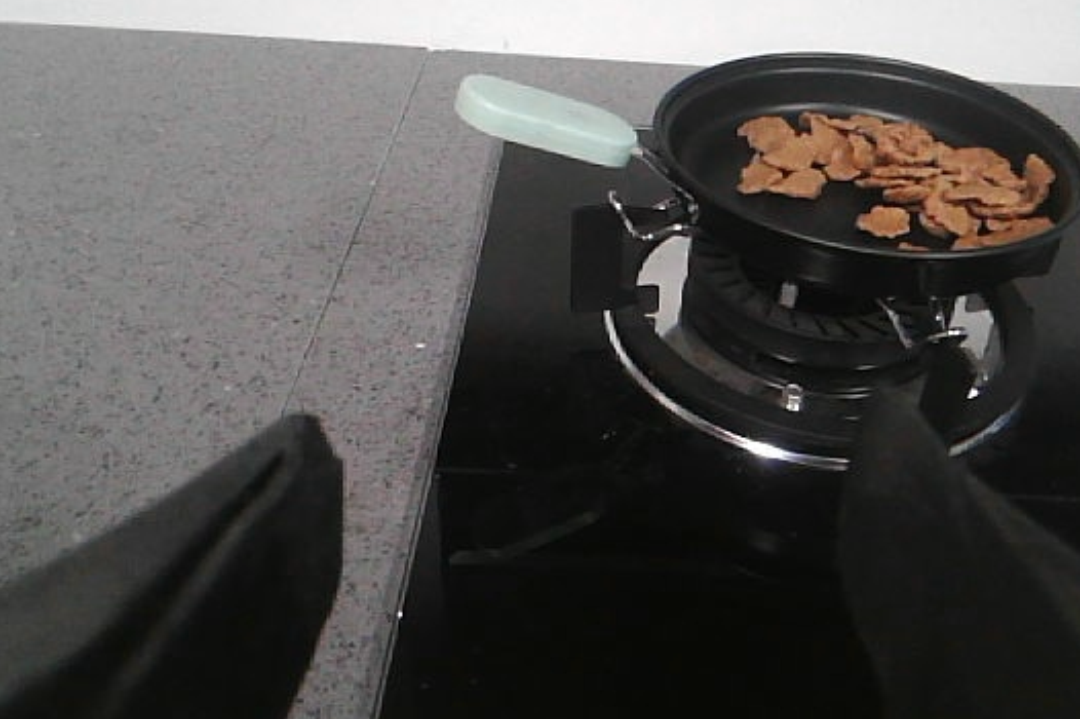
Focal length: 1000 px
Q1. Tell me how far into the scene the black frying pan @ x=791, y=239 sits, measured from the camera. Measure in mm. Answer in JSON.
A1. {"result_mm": 331}

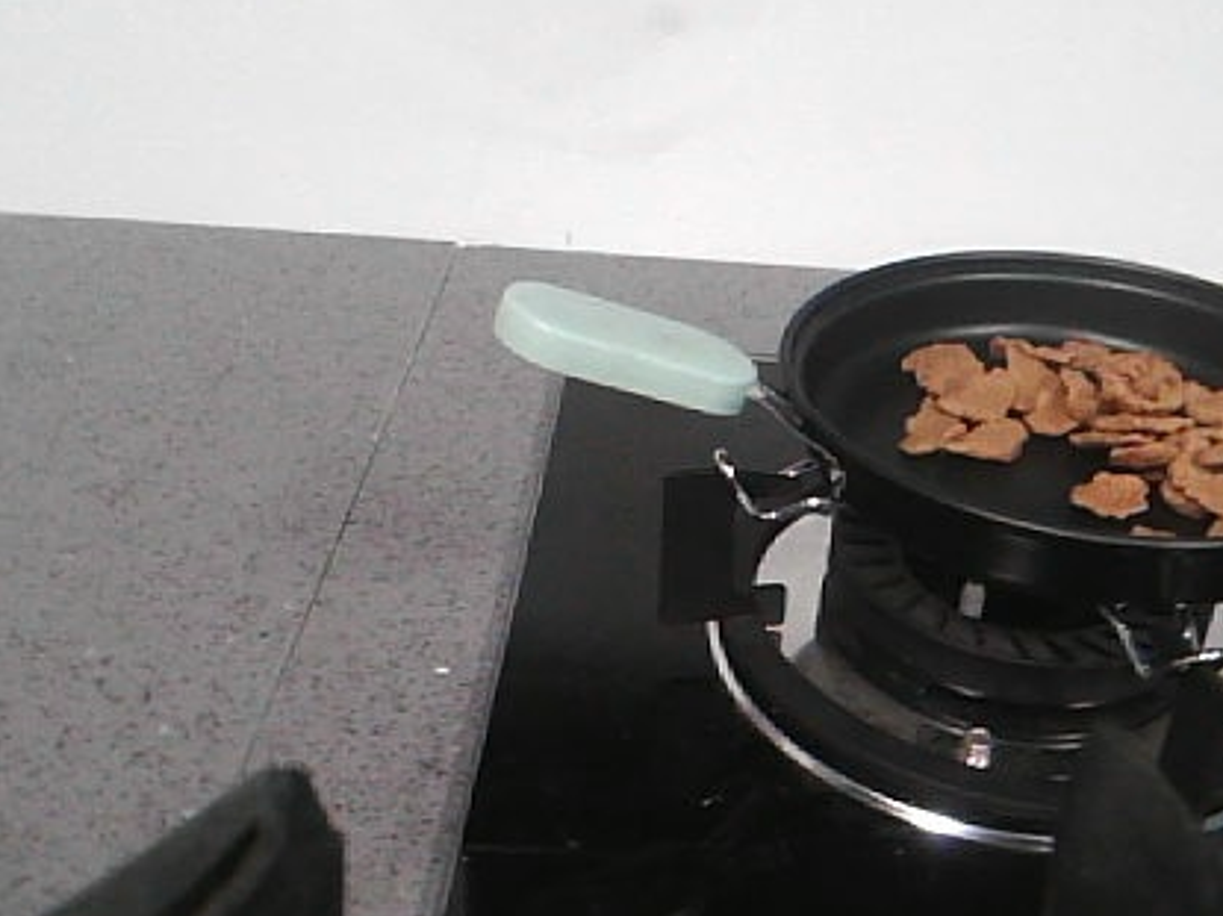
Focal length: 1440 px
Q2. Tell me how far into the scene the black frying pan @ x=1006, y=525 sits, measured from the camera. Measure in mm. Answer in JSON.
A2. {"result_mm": 327}

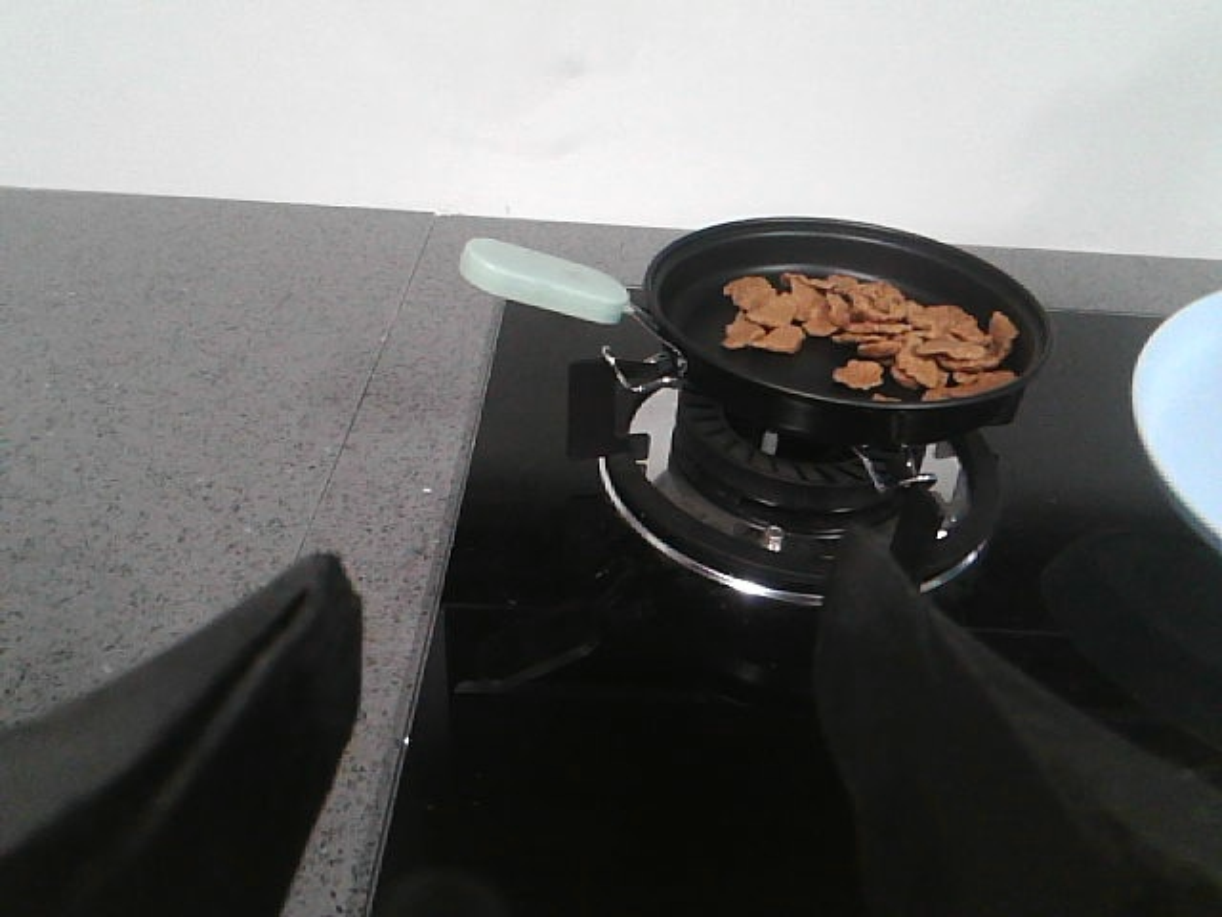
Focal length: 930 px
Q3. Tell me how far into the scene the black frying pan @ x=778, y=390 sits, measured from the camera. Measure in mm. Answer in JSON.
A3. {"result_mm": 329}

